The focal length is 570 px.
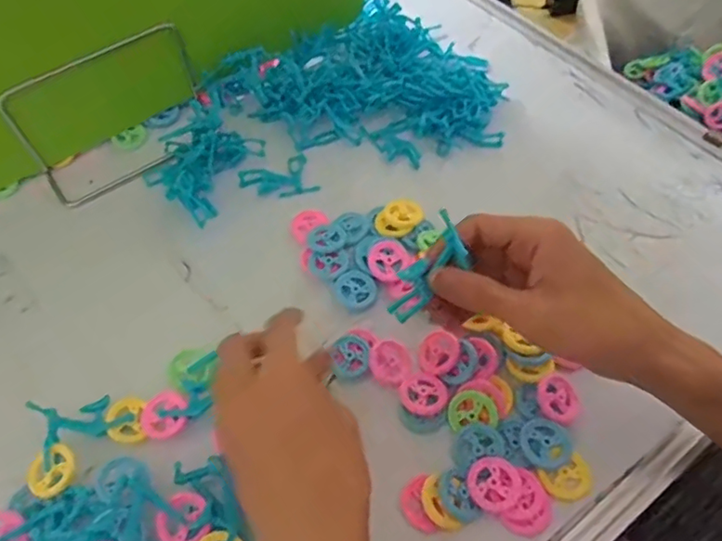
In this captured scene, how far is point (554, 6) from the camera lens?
1.343 meters

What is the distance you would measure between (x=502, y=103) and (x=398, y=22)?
0.132 meters

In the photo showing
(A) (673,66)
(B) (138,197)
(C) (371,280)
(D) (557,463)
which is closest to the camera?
(D) (557,463)

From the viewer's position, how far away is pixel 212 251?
42.9 centimetres

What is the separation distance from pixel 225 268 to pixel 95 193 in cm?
13.7

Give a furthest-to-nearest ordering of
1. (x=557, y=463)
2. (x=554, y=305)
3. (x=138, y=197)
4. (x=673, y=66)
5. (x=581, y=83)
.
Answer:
(x=673, y=66), (x=581, y=83), (x=138, y=197), (x=557, y=463), (x=554, y=305)

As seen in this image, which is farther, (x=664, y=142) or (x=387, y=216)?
(x=664, y=142)

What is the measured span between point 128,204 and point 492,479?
336 mm

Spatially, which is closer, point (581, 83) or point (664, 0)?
point (581, 83)

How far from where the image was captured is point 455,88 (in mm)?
486

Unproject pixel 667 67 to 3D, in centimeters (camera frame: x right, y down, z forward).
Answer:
(35.4, -23.6, 67.5)

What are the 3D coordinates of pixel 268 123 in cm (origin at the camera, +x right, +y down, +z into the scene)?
(-8.1, -12.7, 48.2)

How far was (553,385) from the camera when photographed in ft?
1.198

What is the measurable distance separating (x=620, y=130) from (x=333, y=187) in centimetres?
25.3

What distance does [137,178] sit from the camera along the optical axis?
0.462 metres

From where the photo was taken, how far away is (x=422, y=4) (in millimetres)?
596

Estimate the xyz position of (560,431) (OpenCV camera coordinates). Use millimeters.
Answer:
(119, 97, 349)

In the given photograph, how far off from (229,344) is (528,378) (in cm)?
19.0

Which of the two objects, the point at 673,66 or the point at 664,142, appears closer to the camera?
the point at 664,142

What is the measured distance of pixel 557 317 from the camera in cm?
28.7

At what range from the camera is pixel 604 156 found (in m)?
0.477

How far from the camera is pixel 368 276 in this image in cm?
40.6

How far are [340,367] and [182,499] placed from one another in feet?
0.402
